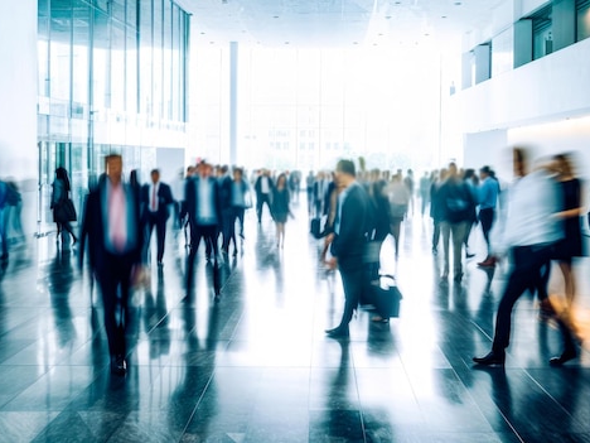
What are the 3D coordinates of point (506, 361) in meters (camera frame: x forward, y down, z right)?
(6.41, 1.25, 1.88)

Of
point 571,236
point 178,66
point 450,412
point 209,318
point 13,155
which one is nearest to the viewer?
point 450,412

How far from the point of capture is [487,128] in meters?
26.5

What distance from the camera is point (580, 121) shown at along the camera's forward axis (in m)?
19.8

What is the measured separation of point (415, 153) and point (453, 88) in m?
5.05

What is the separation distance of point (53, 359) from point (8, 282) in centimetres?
499

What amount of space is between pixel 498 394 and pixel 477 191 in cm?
980

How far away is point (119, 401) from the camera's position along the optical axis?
534 cm

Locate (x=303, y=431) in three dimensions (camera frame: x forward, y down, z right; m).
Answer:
(4.72, 1.36, 0.05)

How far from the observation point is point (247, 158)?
3917 cm

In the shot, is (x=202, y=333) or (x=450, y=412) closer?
(x=450, y=412)

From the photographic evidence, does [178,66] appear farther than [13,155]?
Yes

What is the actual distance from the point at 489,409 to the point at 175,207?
12167 millimetres

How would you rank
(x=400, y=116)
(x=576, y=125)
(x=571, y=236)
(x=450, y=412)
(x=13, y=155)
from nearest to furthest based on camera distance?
(x=450, y=412) < (x=571, y=236) < (x=13, y=155) < (x=576, y=125) < (x=400, y=116)

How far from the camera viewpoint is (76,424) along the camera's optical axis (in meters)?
4.86

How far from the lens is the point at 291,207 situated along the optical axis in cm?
3221

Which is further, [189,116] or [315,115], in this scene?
[315,115]

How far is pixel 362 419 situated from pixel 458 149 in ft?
93.9

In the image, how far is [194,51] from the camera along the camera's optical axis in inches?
1410

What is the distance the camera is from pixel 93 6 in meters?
19.9

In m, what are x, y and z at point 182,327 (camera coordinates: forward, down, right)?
(7.79, 1.13, -1.20)

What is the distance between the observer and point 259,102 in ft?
134

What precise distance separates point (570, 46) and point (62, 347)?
50.8ft
